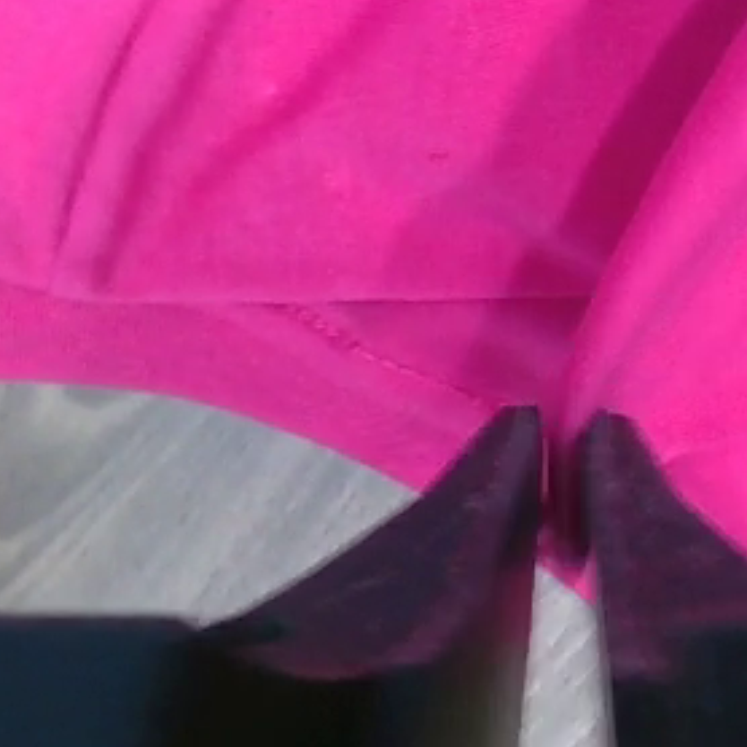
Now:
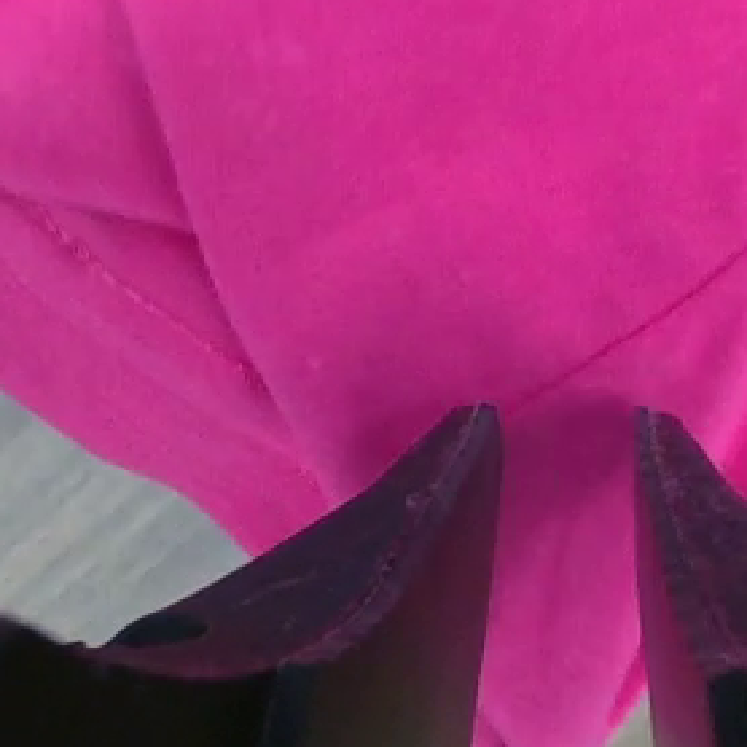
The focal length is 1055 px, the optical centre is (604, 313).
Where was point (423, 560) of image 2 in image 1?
on the gripper
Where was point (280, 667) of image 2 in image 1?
on the gripper
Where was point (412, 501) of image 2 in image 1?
on the gripper
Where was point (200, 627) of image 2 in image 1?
on the gripper
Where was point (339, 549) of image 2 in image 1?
on the gripper
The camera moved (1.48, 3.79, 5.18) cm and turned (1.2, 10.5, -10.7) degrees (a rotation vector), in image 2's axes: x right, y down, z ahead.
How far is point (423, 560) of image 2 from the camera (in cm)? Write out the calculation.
Match in image 1: it moves with the camera, so can't triangulate
Estimated depth ~ 9.2 cm
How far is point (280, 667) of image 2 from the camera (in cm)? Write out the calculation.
Match in image 1: it moves with the camera, so can't triangulate
Estimated depth ~ 5.8 cm
